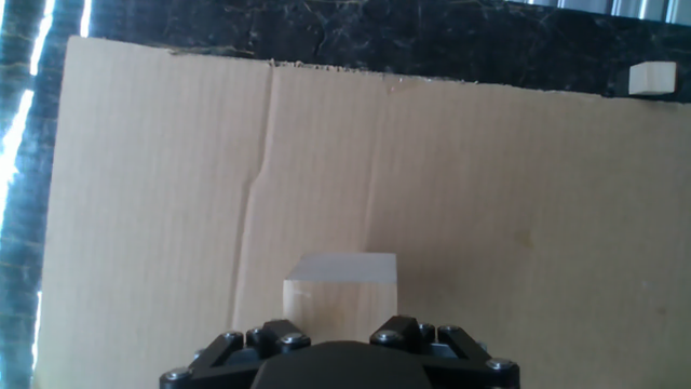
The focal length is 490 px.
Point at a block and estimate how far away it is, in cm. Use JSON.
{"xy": [339, 285], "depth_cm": 18.2}
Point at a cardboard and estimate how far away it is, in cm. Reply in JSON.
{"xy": [241, 165], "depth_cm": 34.9}
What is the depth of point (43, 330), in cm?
35.7
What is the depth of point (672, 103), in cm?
34.2
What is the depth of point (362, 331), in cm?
18.1
